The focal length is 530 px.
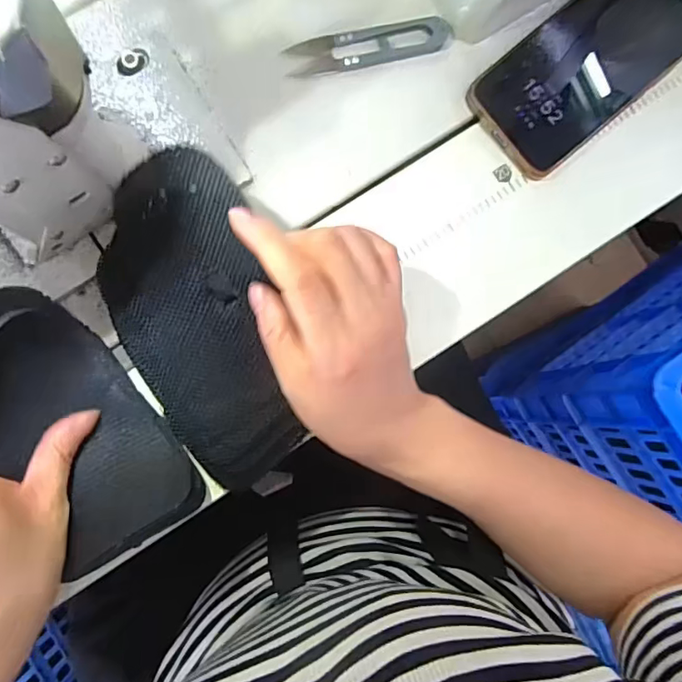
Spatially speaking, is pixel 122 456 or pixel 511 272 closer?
pixel 122 456

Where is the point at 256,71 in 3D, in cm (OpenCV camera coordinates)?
(-5.3, -16.5, 33.8)

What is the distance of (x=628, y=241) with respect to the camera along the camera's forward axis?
1158 millimetres

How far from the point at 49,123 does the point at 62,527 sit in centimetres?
19.0

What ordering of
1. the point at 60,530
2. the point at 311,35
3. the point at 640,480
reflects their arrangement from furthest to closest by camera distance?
1. the point at 640,480
2. the point at 311,35
3. the point at 60,530

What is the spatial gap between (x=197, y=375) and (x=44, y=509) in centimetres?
10.4

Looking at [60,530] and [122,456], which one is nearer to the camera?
[60,530]

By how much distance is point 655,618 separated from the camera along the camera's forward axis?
10.46 inches

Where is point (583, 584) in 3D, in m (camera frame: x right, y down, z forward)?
(0.145, 0.146, 0.316)

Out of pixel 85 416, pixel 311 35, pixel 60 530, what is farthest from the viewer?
pixel 311 35

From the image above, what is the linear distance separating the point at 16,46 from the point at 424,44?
26.2cm

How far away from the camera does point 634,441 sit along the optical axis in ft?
1.612

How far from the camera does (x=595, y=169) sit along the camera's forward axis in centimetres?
36.9

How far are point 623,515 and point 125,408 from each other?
30.0 cm

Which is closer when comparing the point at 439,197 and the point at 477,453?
the point at 477,453

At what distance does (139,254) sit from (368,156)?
0.157m

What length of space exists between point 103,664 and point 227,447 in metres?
0.285

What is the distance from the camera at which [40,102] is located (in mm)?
187

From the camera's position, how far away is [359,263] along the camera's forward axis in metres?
0.266

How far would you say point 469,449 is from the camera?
306 millimetres

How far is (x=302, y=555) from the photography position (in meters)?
0.382

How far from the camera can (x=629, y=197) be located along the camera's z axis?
0.366 meters

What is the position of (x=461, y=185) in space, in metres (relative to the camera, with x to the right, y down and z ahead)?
(0.079, -0.101, 0.364)
